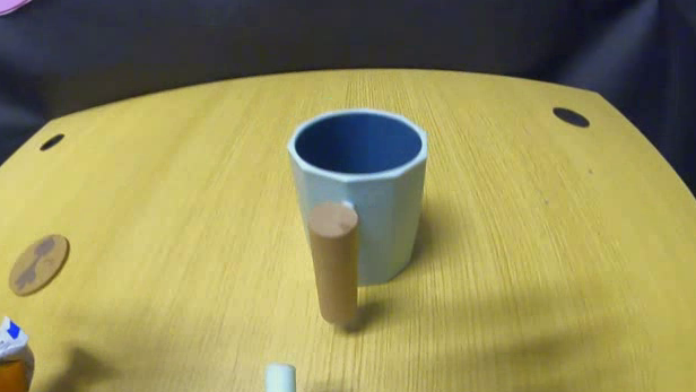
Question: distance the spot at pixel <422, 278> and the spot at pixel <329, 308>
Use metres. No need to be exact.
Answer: 0.08

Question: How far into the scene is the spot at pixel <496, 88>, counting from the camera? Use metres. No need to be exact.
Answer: 0.51

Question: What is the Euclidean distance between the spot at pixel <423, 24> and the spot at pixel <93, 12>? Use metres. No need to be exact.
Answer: 0.53

